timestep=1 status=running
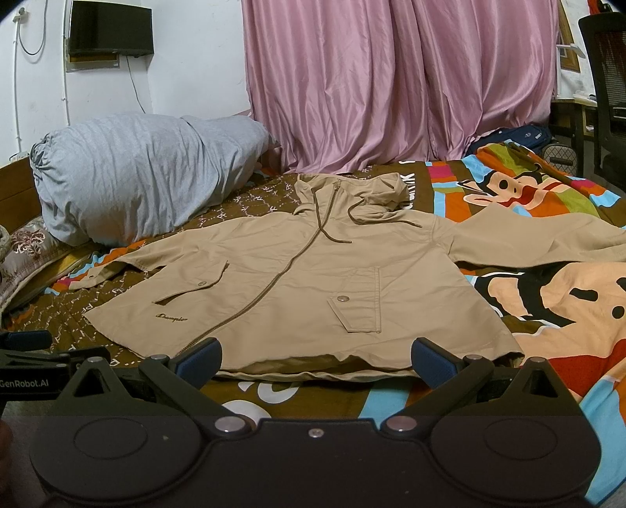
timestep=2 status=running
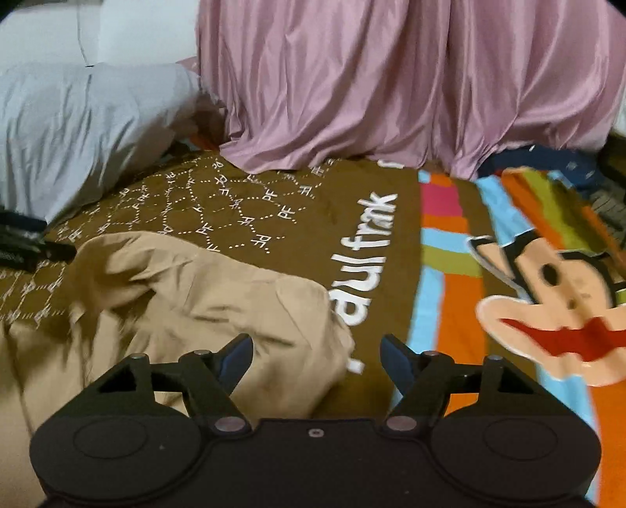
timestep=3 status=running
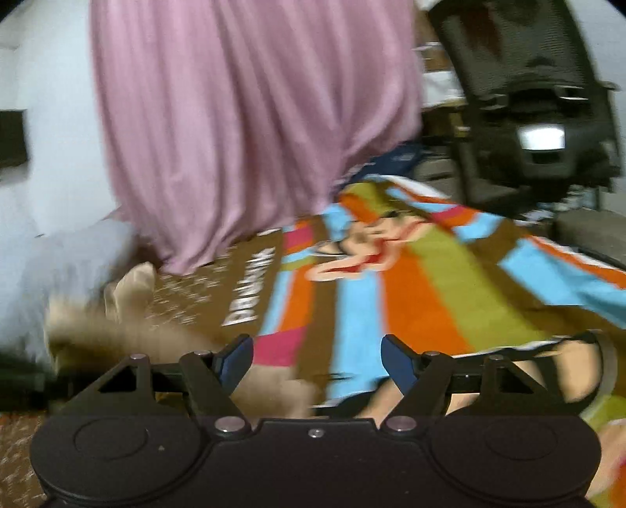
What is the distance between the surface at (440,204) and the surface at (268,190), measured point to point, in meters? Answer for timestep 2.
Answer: 0.348
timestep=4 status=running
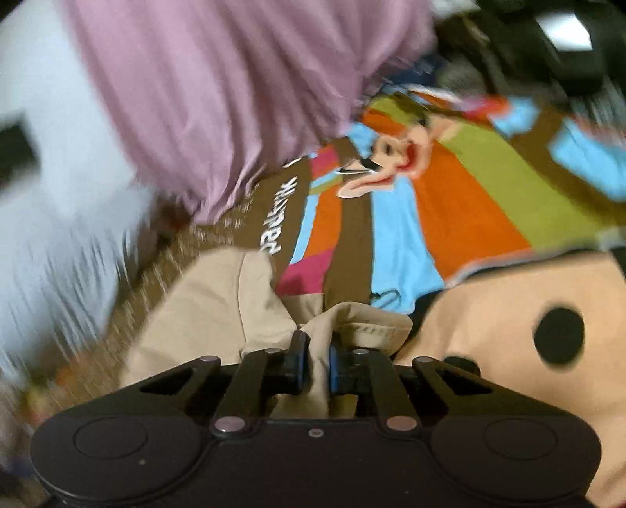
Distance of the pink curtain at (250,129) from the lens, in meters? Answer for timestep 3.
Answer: 1.152
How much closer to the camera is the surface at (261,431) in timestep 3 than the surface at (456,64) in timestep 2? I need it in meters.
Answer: 0.617
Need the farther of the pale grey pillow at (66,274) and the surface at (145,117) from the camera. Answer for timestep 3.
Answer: surface at (145,117)
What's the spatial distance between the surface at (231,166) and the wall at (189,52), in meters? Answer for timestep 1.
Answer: 1.163
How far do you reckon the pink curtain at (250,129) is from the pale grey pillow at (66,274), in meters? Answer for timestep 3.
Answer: 0.964
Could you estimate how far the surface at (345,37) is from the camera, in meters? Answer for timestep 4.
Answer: 0.931
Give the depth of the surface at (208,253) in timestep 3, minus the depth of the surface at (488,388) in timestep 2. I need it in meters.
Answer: 0.972
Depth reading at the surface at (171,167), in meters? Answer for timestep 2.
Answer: 0.730
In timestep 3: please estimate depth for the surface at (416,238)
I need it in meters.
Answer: 0.511
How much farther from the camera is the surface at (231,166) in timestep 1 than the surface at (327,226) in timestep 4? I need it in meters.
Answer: 0.495
